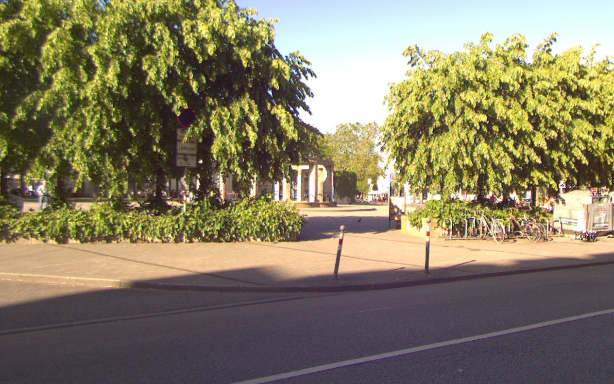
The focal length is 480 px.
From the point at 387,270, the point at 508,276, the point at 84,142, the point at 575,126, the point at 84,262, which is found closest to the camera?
the point at 508,276

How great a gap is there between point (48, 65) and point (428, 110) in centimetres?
1112

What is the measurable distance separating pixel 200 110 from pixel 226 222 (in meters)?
3.12

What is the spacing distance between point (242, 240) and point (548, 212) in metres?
11.6

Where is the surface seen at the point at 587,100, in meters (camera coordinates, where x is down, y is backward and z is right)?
(-3.26, -16.62, 10.36)

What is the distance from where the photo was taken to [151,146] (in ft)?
43.2

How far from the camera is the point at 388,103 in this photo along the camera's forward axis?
18.1 m

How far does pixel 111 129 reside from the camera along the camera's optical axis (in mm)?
12644

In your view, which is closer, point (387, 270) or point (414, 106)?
point (387, 270)

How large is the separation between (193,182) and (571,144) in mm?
13329

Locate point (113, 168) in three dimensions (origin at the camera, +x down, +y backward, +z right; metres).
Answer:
(-0.61, -13.59, -5.17)

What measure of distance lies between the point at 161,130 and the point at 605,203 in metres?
15.1

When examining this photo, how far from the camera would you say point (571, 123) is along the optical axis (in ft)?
54.0

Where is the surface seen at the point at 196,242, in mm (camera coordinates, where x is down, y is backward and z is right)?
(1305, -13332, -2927)

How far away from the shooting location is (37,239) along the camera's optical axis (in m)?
13.5

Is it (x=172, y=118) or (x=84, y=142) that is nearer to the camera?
(x=84, y=142)

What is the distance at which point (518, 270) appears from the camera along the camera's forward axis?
9.74m

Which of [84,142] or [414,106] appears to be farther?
[414,106]

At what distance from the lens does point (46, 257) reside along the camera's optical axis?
10.6 m

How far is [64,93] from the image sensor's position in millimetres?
12255

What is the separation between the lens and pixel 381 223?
63.9 ft

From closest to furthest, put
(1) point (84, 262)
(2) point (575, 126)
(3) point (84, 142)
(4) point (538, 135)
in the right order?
(1) point (84, 262) < (3) point (84, 142) < (4) point (538, 135) < (2) point (575, 126)

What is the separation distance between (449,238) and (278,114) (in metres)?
6.39
